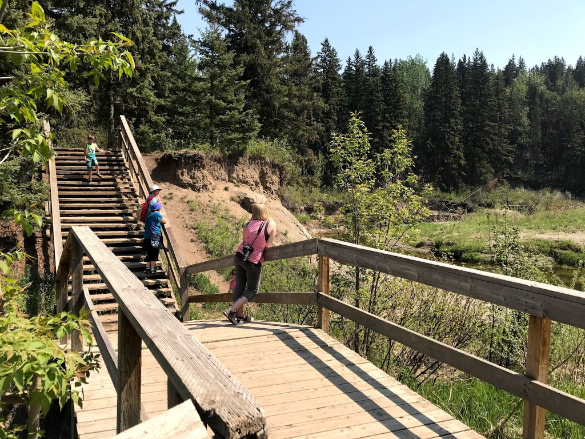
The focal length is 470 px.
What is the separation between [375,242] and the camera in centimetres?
879

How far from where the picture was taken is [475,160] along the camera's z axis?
2239 inches

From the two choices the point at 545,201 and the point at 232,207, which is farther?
the point at 545,201

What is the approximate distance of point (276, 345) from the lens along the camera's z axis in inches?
184

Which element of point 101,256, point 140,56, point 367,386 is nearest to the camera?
point 101,256

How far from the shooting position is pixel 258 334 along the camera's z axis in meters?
5.09

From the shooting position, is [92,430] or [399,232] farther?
[399,232]

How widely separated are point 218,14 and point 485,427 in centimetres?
3247

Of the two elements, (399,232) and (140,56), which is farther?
(140,56)

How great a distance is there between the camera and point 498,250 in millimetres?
7320

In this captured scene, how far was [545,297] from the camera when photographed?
251cm

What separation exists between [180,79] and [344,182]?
21.1 metres

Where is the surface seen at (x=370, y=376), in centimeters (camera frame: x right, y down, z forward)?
(63, 126, 378)

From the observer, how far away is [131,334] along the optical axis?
202cm

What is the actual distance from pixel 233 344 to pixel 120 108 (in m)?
19.1

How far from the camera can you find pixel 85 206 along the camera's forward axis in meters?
11.7

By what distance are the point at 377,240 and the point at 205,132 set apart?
18.5 m

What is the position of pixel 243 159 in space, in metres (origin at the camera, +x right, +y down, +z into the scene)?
(-2.77, -3.41, 26.58)

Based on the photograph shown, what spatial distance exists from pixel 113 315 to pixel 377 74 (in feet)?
169

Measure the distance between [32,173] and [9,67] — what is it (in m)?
3.85

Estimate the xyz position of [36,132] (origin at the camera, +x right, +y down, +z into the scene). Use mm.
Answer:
(-1902, -647, 3482)

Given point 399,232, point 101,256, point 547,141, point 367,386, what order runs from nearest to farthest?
point 101,256
point 367,386
point 399,232
point 547,141

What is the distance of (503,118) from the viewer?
6044cm
